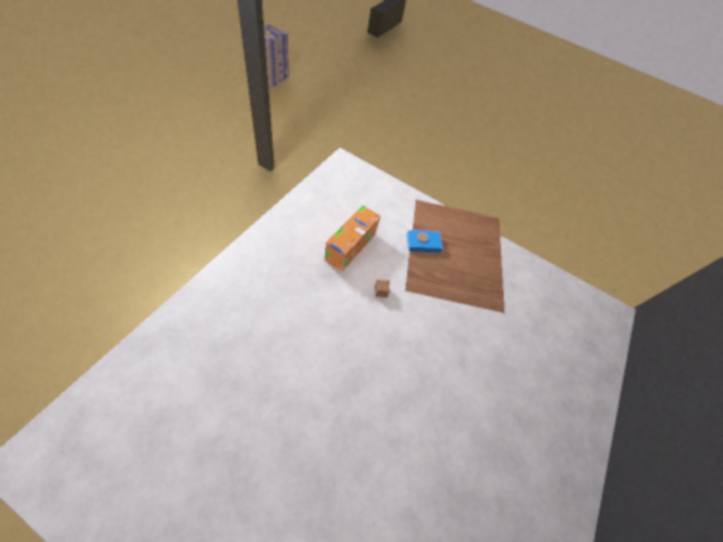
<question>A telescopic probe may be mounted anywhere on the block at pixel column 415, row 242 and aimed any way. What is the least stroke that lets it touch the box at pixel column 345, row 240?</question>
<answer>3.6 inches</answer>
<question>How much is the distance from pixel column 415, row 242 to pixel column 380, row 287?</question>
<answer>7.8 inches</answer>
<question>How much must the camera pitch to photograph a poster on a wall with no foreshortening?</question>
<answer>56 degrees</answer>
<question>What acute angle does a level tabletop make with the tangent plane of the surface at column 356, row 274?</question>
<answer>0 degrees</answer>
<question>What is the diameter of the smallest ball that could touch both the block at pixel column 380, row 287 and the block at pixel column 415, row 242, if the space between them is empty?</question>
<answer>5.6 inches</answer>
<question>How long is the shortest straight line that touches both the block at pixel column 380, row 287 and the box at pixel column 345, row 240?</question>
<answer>3.6 inches</answer>
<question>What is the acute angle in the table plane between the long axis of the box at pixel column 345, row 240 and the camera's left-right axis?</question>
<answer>56 degrees</answer>
